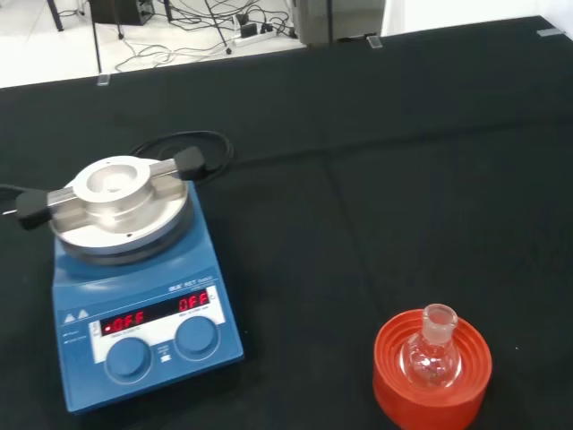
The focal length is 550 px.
distance camera the flask at (431,355)
(in cm)
45

Which sits in front relative to the camera, pixel (2,242) or pixel (401,336)?
pixel (401,336)

Is the stand at (432,390) nearer the camera than pixel (288,305), or is it the reverse?
stand at (432,390)

What's the camera depth reading for pixel (284,335) in cm?
55

Would you say pixel (299,288) or pixel (416,171) is farther from the camera?
pixel (416,171)

how far between the flask at (431,355) and the stand at (432,390)
(in cm)
3

What depth would a depth sensor at the camera report for pixel (452,205) in cm?
67

